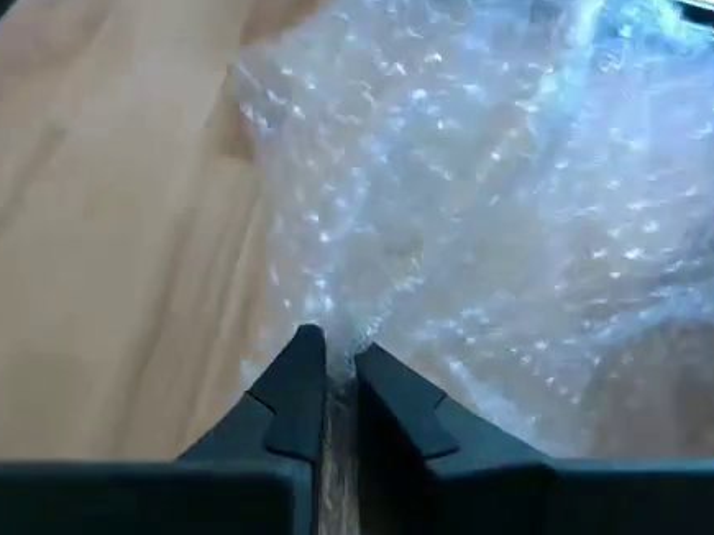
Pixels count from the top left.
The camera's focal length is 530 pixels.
1. Is the spot at pixel (232, 361) further away from the camera than the spot at pixel (233, 207)?
no
2. Need depth of the spot at pixel (73, 146) from the camera. Report lengths in cm. Just the number.
24.6
3. Estimate depth: the spot at pixel (209, 402). Report lengths in cm. Just the number.
20.9
4. Give the depth of the spot at pixel (378, 511) relative to the camera. Report lengths in cm. Just the number.
7.3
5. Depth of the spot at pixel (255, 442) from the viewer? Report lengths in cm. Just the number.
6.1
